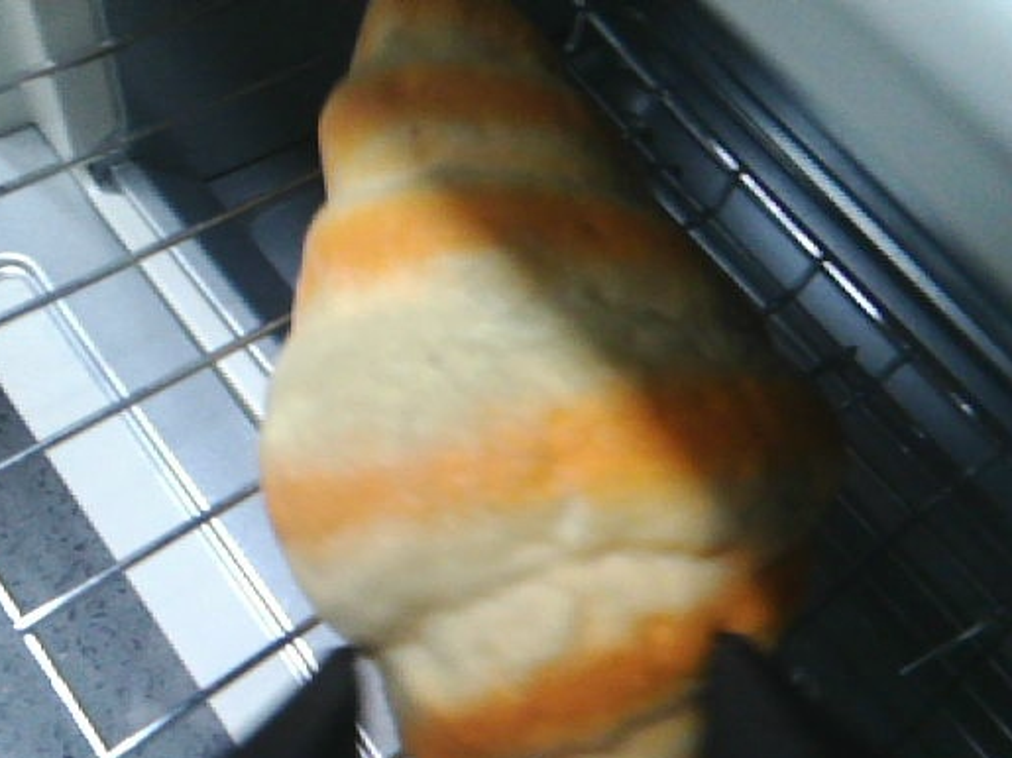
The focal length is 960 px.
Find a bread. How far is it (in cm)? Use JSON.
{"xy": [545, 476], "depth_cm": 11.0}
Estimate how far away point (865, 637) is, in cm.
21.9
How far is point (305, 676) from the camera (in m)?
0.102
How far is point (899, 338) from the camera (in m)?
0.238
